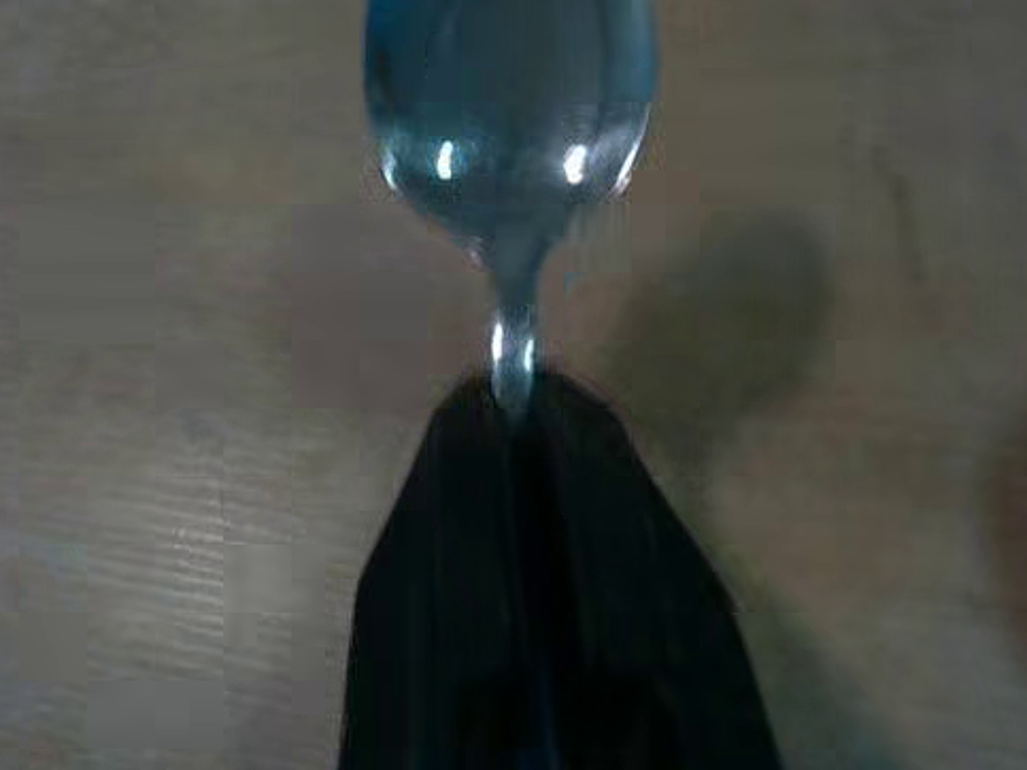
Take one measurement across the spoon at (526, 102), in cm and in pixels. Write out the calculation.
Real size ≈ 3.7 cm
Edges: (366, 102), (653, 102)
Size in the image = 653 - 366 = 287 px
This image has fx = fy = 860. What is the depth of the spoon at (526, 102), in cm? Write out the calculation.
Depth = focal length × real size / size in the image = 860 × 3.7 / 287 = 11.1 cm
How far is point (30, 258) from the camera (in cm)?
19.5
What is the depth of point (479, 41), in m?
0.108
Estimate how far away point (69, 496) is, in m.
0.158
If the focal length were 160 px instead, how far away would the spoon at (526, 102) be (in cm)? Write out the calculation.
Depth = focal length × real size / size in the image = 160 × 3.7 / 287 = 2.1 cm
